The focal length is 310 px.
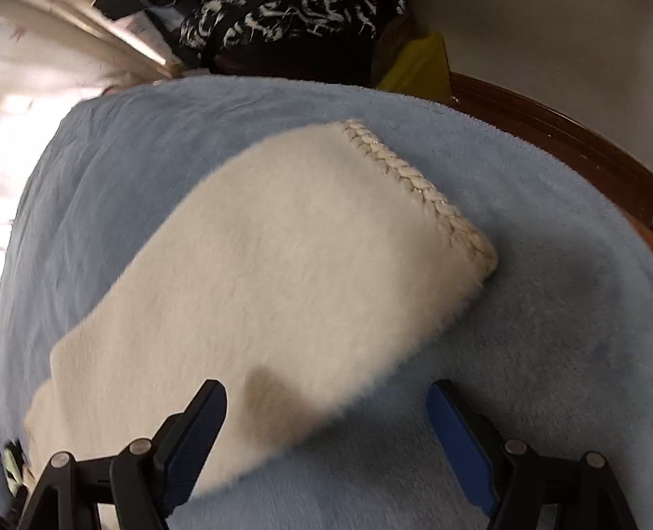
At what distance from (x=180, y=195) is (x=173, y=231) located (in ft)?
0.096

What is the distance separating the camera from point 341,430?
0.384ft

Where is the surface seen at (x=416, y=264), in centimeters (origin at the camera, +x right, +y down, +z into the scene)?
(3.8, -0.1, 12.7)

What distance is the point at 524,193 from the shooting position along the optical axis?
13.0cm

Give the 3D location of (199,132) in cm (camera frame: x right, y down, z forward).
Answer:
(-10.4, -11.2, 22.5)

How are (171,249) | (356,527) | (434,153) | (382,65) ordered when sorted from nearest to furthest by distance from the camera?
(356,527)
(434,153)
(171,249)
(382,65)

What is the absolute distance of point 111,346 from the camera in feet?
0.644

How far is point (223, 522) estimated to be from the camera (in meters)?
0.120

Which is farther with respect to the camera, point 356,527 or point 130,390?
point 130,390

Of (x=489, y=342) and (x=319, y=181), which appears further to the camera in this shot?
(x=319, y=181)

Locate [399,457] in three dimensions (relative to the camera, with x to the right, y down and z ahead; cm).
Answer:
(3.0, 7.7, 10.5)

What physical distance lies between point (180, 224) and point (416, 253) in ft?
0.499

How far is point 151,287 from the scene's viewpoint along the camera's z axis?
0.620 ft

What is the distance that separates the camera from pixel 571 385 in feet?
0.300

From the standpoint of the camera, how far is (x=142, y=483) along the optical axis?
51 mm

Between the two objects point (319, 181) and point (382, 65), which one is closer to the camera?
point (319, 181)

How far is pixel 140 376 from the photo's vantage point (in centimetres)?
17.3

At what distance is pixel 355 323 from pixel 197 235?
0.115 meters

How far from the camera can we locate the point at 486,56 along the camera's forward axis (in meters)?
0.646

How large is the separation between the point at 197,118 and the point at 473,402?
0.288 metres

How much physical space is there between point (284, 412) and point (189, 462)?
0.203 ft

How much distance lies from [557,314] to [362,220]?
9.9 cm

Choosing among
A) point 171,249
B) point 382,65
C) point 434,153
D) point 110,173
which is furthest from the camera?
point 382,65
